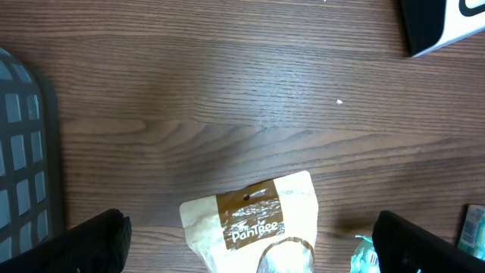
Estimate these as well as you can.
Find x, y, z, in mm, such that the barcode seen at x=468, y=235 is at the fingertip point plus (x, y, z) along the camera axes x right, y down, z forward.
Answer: (281, 88, 208)
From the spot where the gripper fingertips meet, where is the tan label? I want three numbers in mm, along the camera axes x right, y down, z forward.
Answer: (9, 42, 179)
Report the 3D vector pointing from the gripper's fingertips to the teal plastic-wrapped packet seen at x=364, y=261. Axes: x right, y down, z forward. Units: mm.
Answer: (141, 109, 185)
